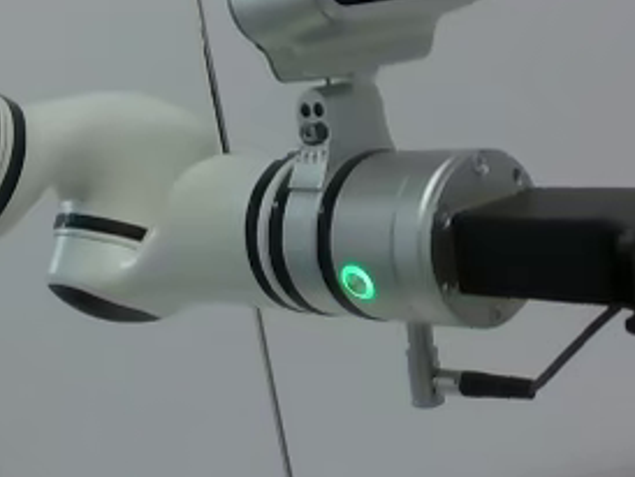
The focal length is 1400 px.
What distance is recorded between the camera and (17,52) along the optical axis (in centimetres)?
77.9

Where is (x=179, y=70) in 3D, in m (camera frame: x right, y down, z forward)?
(-0.079, -0.096, 0.798)

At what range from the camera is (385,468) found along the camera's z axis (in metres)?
0.83

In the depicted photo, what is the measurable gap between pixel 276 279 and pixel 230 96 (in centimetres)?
34.4

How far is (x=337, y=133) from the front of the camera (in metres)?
0.47

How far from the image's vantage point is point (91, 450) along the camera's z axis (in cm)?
79.7

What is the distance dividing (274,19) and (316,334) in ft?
1.30

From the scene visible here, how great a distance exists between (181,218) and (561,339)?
15.74 inches

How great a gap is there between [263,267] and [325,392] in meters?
0.36

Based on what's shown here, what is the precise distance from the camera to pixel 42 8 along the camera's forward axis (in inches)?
30.71

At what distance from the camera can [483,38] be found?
0.83 meters

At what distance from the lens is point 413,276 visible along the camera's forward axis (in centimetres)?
43.0

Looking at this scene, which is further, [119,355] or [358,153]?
[119,355]

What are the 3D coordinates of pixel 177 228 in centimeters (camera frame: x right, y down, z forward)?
(-5.1, -0.4, 51.0)

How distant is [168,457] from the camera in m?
0.81

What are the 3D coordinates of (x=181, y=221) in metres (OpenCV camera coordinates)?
(-0.049, -0.006, 0.508)

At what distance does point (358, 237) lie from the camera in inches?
17.51

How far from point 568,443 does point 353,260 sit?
0.44 meters

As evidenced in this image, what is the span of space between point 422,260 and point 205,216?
0.10 metres

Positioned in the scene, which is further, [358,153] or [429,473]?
[429,473]

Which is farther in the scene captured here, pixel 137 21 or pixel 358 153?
pixel 137 21
